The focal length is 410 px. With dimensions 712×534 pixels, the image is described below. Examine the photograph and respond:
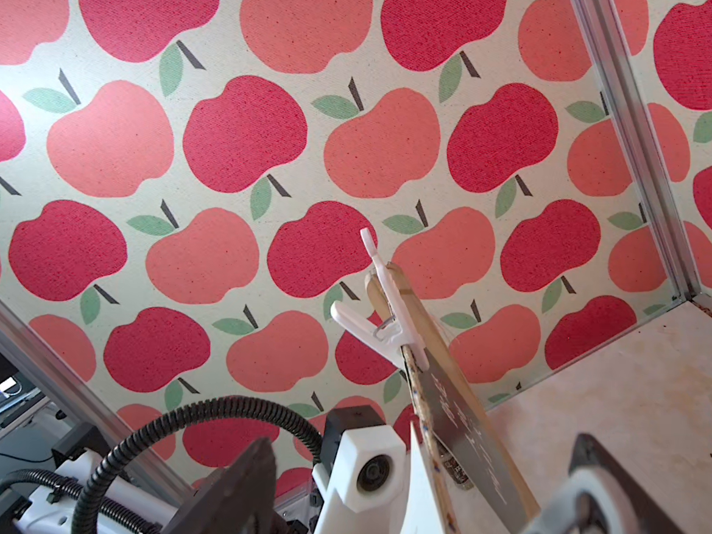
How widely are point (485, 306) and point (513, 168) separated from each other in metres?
0.241

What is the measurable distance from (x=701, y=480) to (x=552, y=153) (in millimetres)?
457

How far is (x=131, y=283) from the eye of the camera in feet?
2.471

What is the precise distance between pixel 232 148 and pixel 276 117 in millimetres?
83

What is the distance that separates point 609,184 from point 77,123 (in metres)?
0.840

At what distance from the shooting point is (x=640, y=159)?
59.3cm

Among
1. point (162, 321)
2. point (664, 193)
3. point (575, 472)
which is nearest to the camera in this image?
point (575, 472)

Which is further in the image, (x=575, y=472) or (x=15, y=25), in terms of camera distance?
(x=15, y=25)

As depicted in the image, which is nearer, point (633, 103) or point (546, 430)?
point (633, 103)

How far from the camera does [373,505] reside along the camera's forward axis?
22.3 centimetres

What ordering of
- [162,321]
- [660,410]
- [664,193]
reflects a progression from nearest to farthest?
1. [660,410]
2. [664,193]
3. [162,321]

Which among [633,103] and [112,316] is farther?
[112,316]

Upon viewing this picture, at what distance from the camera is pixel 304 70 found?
0.594 meters

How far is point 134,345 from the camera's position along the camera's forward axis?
80.4cm

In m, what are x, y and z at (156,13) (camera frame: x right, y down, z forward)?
(-0.268, -0.325, 0.579)

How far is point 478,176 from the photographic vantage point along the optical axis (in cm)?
64.1

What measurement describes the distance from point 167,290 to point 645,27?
32.26 inches

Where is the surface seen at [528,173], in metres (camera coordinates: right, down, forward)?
(0.290, -0.145, 0.636)

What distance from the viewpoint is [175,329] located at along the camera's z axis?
784 mm

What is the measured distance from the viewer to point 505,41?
0.561m

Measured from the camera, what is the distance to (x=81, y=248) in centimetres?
73.5

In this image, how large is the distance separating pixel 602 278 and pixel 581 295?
0.153ft

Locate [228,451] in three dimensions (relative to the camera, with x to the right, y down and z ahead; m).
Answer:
(-0.242, 0.334, 0.891)
